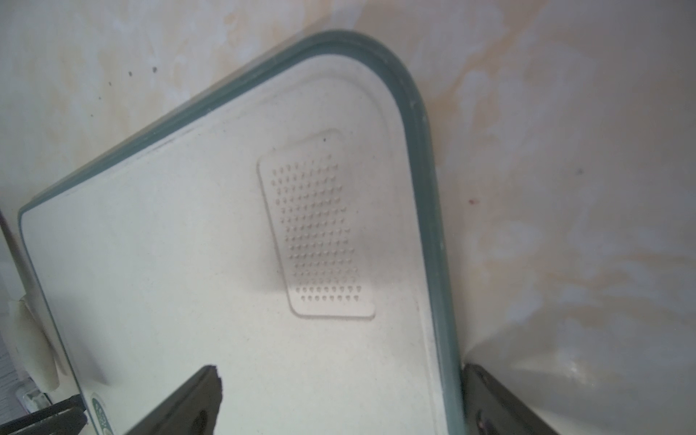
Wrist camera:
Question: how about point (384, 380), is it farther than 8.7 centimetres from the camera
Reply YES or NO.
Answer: YES

